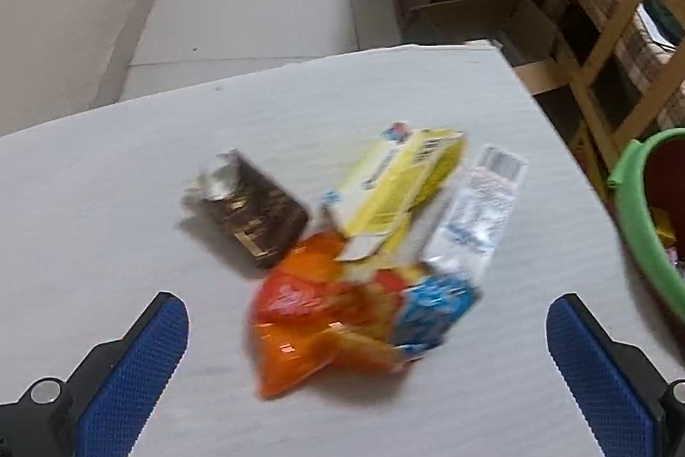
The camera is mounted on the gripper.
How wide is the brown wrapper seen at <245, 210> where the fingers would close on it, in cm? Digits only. 5.1
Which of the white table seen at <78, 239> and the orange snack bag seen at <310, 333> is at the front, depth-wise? orange snack bag
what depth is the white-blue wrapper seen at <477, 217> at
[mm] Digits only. 274
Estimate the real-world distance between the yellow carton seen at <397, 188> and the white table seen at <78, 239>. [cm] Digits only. 23.9
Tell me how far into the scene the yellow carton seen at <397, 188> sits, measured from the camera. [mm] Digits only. 298
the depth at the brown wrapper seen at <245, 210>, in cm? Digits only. 29.7
